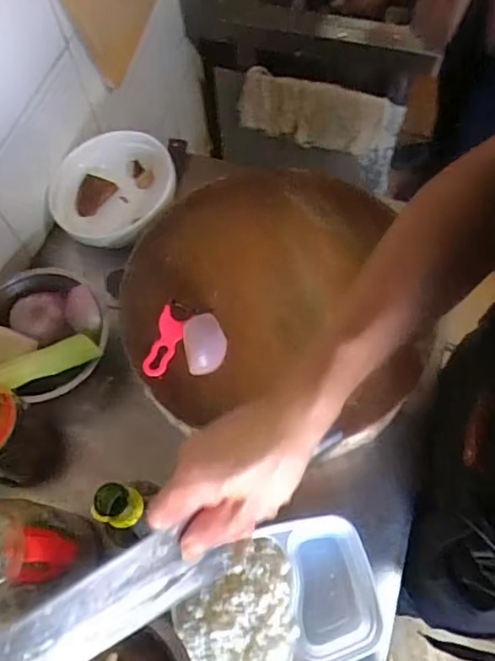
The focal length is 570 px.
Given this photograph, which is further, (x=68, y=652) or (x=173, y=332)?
(x=173, y=332)

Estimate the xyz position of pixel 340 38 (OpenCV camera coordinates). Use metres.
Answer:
(0.175, -0.552, 1.060)

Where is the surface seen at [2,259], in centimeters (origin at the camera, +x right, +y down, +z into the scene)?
(-33.6, -9.7, 77.7)

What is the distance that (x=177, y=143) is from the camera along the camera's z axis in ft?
2.972

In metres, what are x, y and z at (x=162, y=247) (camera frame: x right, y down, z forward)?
(-0.112, -0.108, 0.742)

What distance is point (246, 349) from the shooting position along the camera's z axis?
686 mm

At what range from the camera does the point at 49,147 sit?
32.91 inches

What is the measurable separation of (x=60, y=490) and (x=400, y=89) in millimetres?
931

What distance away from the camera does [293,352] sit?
2.275 feet

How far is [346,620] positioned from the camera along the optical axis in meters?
0.642

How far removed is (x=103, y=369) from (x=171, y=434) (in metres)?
0.128

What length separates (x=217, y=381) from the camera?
675mm

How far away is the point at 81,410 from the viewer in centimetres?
76.4

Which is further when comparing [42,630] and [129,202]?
[129,202]

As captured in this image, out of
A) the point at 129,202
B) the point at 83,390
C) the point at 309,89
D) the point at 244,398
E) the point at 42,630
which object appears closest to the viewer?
the point at 42,630

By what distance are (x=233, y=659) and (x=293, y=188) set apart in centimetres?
56.2

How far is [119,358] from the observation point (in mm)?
768

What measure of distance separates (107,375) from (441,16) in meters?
0.965

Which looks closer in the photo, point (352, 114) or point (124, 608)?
point (124, 608)

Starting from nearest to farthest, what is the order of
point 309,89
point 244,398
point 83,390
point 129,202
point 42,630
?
point 42,630 → point 244,398 → point 83,390 → point 129,202 → point 309,89

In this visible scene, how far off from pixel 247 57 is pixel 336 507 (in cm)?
95.8

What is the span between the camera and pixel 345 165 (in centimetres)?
128.6

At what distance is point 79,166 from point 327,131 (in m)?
0.623
